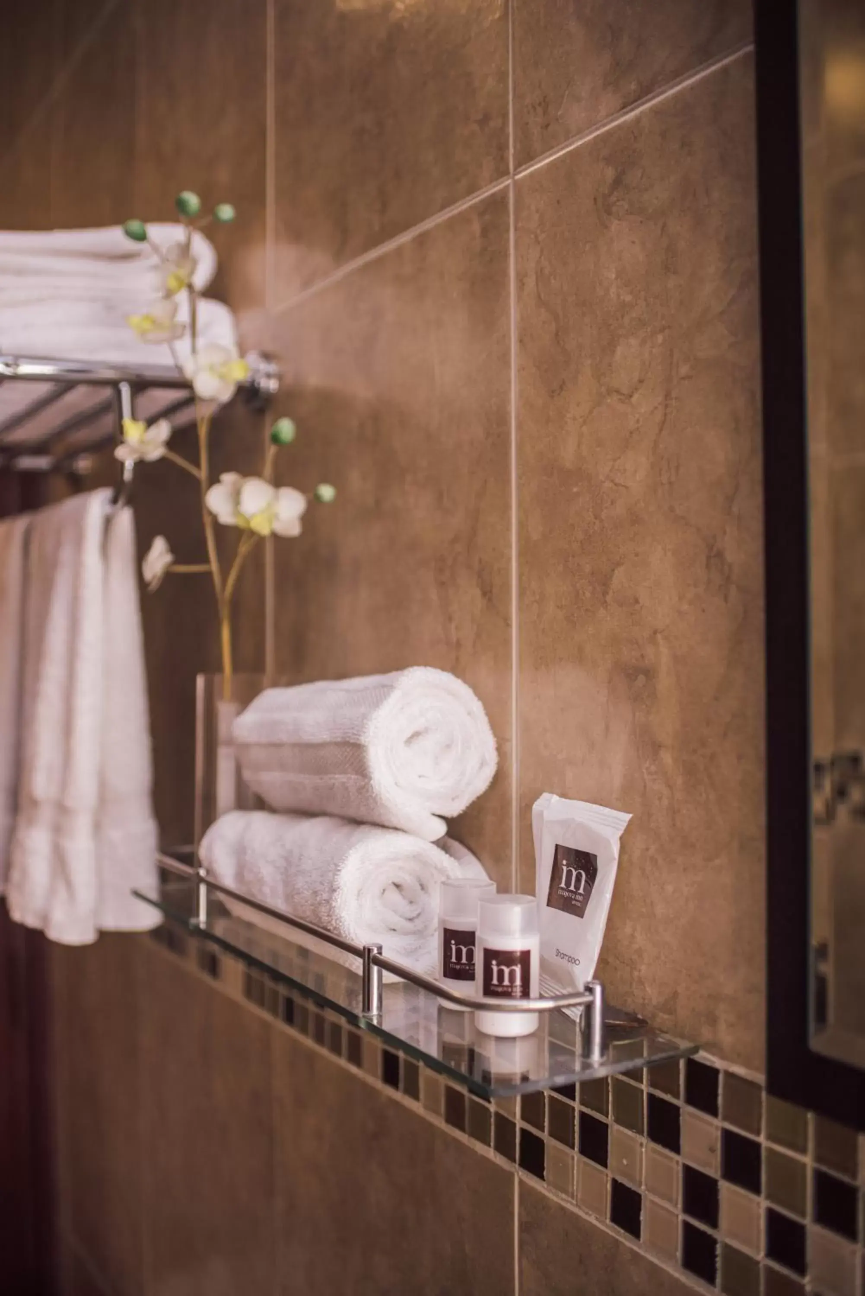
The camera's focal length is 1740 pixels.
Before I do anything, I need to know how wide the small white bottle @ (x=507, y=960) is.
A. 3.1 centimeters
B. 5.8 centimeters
A
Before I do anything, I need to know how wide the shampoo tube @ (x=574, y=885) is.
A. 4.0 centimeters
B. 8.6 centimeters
A
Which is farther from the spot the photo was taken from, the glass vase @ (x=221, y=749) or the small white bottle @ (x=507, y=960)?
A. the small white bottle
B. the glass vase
B
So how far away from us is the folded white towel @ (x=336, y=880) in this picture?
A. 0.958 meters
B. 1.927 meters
A
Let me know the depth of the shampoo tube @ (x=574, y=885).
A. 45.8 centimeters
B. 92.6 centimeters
B
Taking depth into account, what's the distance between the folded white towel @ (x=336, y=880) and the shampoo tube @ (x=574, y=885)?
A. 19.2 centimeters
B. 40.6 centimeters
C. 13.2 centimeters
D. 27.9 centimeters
C
